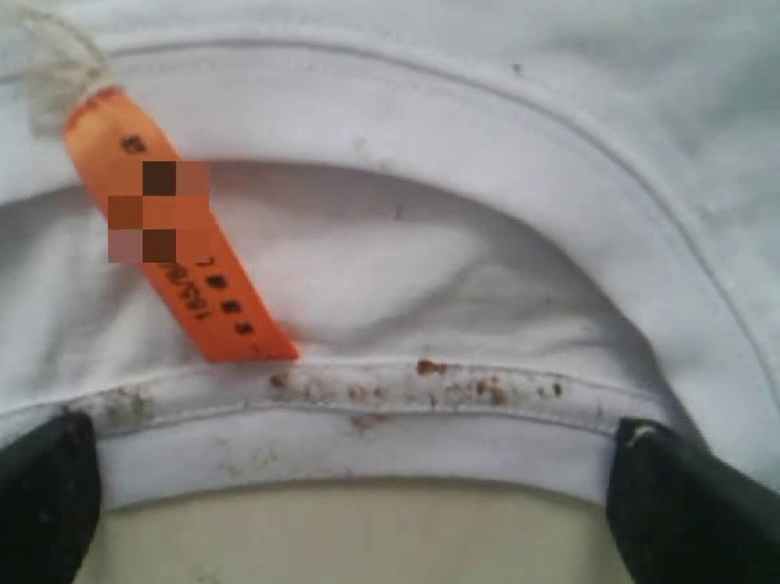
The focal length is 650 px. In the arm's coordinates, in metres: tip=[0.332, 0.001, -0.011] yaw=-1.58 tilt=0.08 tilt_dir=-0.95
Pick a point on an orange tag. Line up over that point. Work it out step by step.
Orange tag: at (174, 234)
Where the gripper would land: (358, 455)
Error right in the picture: about -0.028 m
Error up in the picture: about 0.045 m
Picture right, in the arm's axes = (cos(yaw), sin(yaw)) = (cos(-1.58), sin(-1.58)) = (-0.009, -1.000)
Picture up, in the arm's axes = (-sin(yaw), cos(yaw)) = (1.000, -0.009)
Move = error right * picture right + error up * picture up = -0.028 * (-0.009, -1.000) + 0.045 * (1.000, -0.009) = (0.045, 0.028) m
Target = tip + move = (0.332, 0.001) + (0.045, 0.028) = (0.377, 0.029) m
Distance to move = sqrt(0.045^2 + 0.028^2) = 0.053 m
Lined up already (within 0.02 m)? 0.053 >= 0.02, so no
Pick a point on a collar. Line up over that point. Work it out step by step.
Collar: at (367, 427)
Where the gripper would land: (358, 455)
Error right in the picture: about 0.002 m
Error up in the picture: about 0.006 m
Picture right, in the arm's axes = (cos(yaw), sin(yaw)) = (cos(-1.58), sin(-1.58)) = (-0.009, -1.000)
Picture up, in the arm's axes = (-sin(yaw), cos(yaw)) = (1.000, -0.009)
Move = error right * picture right + error up * picture up = 0.002 * (-0.009, -1.000) + 0.006 * (1.000, -0.009) = (0.006, -0.002) m
Target = tip + move = (0.332, 0.001) + (0.006, -0.002) = (0.338, -0.001) m
Distance to move = sqrt(0.006^2 + (-0.002)^2) = 0.006 m
Lined up already (within 0.02 m)? 0.006 < 0.02, so yes
